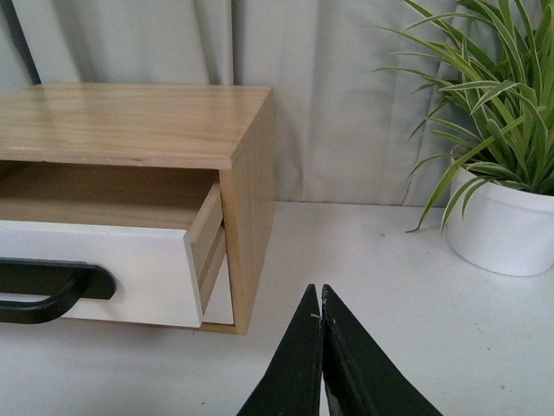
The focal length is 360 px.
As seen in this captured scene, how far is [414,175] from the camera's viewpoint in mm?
591

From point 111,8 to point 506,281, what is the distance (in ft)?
2.141

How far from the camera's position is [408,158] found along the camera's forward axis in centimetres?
57.6

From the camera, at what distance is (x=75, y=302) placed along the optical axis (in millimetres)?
226

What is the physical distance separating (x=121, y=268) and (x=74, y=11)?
462 mm

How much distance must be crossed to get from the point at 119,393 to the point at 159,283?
0.589 feet

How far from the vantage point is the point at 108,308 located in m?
0.248

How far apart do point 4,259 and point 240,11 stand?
0.411 metres

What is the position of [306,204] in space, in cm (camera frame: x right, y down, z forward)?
(5.2, -0.6, 63.6)

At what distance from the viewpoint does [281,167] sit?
608 mm

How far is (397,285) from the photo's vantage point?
1.522ft

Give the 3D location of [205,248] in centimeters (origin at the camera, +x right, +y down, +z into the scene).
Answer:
(-5.2, 2.9, 26.2)

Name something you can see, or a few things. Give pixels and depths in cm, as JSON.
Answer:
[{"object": "handle", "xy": [46, 288], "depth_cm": 23.7}, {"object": "drawer", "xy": [145, 271], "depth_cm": 22.8}]

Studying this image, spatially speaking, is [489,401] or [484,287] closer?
[489,401]

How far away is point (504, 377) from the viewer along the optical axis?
1.146 feet

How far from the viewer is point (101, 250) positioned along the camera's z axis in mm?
224

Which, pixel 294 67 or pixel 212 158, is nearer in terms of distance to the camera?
pixel 212 158

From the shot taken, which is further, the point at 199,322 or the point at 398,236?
the point at 398,236
